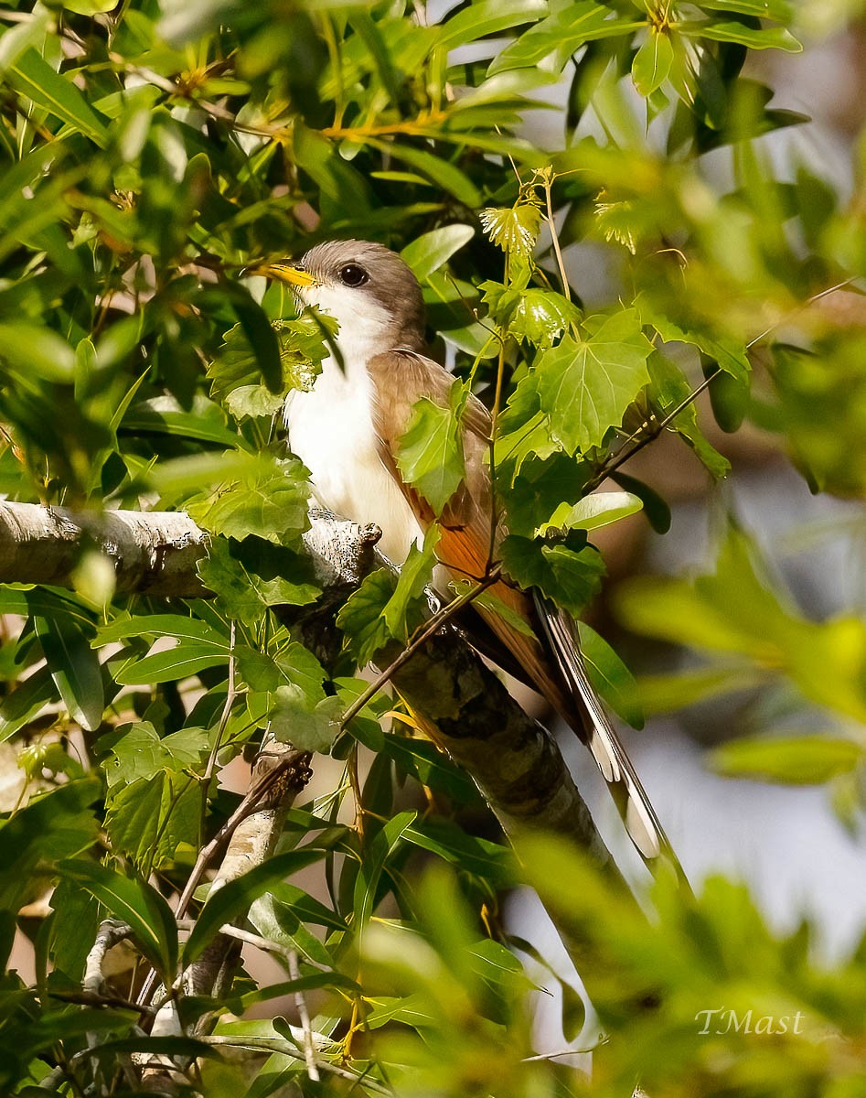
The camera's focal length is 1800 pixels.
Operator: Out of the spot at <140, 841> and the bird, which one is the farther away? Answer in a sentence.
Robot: The bird is farther.
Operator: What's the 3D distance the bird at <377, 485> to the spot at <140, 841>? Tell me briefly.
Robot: Best guess: 8.4 inches.
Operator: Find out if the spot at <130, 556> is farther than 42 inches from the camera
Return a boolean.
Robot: false
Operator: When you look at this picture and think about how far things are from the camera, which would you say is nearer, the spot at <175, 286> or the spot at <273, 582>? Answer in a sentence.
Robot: The closer one is the spot at <175, 286>.
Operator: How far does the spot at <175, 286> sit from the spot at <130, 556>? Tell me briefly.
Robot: roughly 3.9 inches
